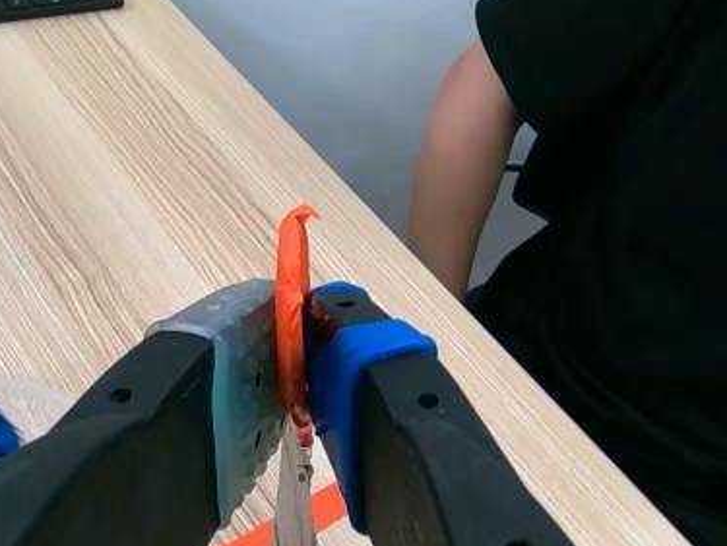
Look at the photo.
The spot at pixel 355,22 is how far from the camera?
83.1 cm.

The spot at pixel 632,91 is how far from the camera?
61.7 cm.

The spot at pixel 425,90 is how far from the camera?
88.2 cm.

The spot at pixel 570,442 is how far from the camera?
48.5 cm.

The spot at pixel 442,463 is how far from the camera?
7.5 cm.

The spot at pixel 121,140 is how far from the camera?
57.9 cm.

